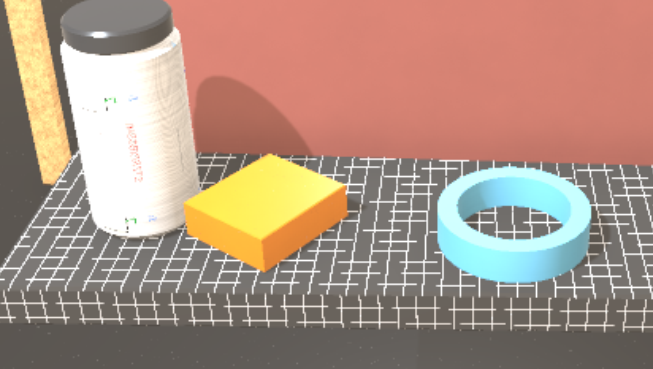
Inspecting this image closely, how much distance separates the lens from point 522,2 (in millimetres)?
719

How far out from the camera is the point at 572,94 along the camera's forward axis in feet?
2.46

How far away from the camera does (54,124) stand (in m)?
2.19

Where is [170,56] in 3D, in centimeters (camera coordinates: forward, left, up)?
(67.5, 9.8, 8.1)

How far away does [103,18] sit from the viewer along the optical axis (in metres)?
0.67

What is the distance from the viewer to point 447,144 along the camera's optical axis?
2.588ft

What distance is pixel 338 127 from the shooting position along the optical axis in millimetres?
795

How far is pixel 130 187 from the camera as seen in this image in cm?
70.3

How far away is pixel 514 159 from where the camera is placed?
786 mm

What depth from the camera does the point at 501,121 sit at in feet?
2.53
